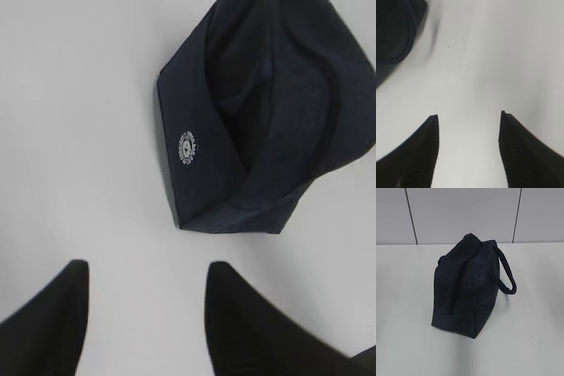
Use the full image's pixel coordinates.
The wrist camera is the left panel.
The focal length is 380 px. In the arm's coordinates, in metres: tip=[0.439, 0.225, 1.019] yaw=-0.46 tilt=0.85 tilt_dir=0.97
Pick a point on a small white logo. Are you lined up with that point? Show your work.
Small white logo: at (188, 147)
Where the gripper would land if lowered straight down: (97, 341)
Error right in the image ≈ 0.075 m
Error up in the image ≈ 0.175 m
Image right, in the arm's axes = (cos(yaw), sin(yaw)) = (cos(-0.46), sin(-0.46)) = (0.896, -0.444)
Image up, in the arm's axes = (-sin(yaw), cos(yaw)) = (0.444, 0.896)
Move = error right × image right + error up × image up = 0.075 × (0.896, -0.444) + 0.175 × (0.444, 0.896) = (0.145, 0.123) m
Goal = tip + move = (0.439, 0.225) + (0.145, 0.123) = (0.584, 0.348) m
Length of the move = √(0.145² + 0.123²) = 0.190 m
Lined up (within 0.02 m)? 0.190 ≥ 0.02, so no
